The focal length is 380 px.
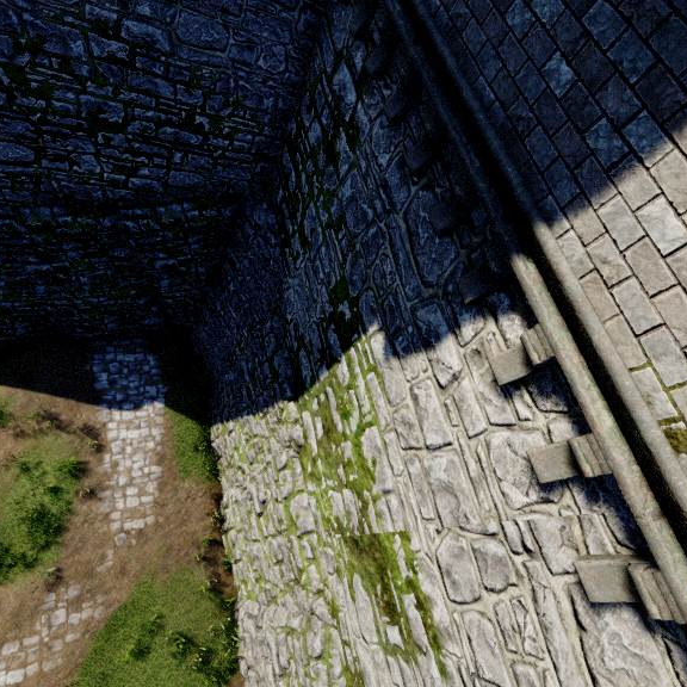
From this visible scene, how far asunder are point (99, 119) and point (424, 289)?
800 centimetres

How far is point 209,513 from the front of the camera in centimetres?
1274

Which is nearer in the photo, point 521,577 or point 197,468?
point 521,577

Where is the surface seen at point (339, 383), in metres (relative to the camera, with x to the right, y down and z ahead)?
(-0.07, 0.80, 7.63)

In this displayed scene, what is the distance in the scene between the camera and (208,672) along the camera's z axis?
11.0 m

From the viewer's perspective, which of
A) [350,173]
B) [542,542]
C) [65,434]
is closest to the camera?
[542,542]

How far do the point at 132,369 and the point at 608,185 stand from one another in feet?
47.9

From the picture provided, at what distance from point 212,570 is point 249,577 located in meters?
1.36

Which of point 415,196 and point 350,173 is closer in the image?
point 415,196

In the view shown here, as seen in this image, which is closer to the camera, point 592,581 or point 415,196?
point 592,581

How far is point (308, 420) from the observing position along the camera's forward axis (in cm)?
914

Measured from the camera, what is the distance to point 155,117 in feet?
27.8

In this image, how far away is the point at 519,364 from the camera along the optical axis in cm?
383

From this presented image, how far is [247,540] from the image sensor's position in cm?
1166

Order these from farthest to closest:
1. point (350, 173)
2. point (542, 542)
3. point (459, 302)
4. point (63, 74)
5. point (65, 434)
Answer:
point (65, 434) → point (63, 74) → point (350, 173) → point (459, 302) → point (542, 542)

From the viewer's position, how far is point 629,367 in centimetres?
263

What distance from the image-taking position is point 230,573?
1233cm

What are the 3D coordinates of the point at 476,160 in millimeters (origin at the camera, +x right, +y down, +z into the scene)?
(1365, -1872, 3862)

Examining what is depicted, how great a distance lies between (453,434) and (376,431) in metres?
1.87

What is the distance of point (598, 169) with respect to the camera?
8.99ft

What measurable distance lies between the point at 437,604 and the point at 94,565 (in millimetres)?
10511

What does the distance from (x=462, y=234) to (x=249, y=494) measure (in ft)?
32.7

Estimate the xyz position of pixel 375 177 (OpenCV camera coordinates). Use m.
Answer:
(0.52, -2.69, 6.16)
